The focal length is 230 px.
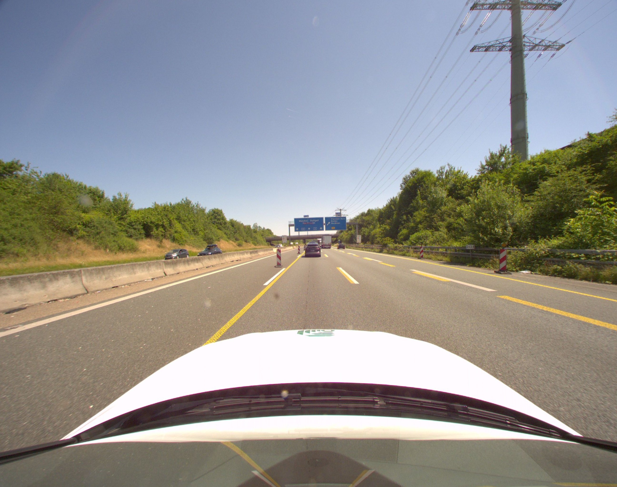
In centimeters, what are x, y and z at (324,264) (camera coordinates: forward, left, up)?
(1712, -85, -162)

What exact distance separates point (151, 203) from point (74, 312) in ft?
194

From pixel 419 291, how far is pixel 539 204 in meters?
13.0

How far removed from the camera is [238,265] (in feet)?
56.0

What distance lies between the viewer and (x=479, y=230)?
51.9 feet

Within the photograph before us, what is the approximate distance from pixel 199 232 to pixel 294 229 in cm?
2804

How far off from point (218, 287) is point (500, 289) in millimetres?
9337

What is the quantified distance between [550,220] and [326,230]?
5937cm

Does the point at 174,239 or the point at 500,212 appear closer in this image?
the point at 500,212

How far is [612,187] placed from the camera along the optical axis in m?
13.3

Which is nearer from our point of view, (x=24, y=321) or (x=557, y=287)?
(x=24, y=321)

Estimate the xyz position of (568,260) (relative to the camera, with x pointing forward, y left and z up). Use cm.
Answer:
(1002, -1109, -81)

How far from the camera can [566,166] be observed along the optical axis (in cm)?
1567

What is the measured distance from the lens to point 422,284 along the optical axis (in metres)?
8.34

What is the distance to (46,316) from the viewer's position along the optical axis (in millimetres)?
5051

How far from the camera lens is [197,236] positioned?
63814mm

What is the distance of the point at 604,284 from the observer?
8065 mm

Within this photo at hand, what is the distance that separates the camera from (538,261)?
11.3 metres

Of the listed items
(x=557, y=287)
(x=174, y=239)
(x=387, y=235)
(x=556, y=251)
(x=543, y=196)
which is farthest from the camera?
(x=174, y=239)

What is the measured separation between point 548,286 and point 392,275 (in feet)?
16.6

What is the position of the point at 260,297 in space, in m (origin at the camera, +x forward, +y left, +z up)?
(6.70, 1.52, -1.58)

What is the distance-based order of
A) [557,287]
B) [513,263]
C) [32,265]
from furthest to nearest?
[32,265] > [513,263] > [557,287]

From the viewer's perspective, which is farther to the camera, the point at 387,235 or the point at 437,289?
the point at 387,235
